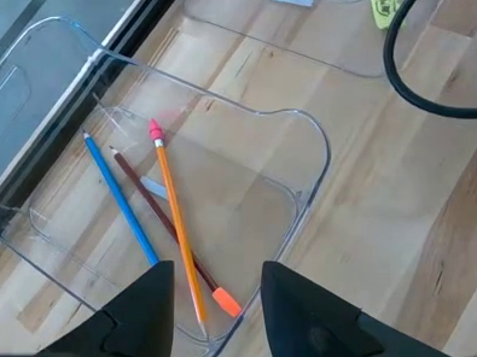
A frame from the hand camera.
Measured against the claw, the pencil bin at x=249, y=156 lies right.
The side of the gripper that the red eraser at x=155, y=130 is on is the left.
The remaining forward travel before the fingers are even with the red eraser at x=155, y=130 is 27 cm.
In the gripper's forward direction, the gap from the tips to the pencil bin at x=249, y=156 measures 25 cm.
